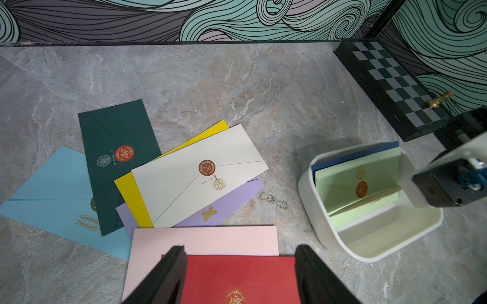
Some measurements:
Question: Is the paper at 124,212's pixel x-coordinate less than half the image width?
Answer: Yes

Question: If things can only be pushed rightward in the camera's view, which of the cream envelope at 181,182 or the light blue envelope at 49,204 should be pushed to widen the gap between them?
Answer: The cream envelope

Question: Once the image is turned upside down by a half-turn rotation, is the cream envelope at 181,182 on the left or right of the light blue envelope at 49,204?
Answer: Left

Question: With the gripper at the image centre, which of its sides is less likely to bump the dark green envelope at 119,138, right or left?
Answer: Right

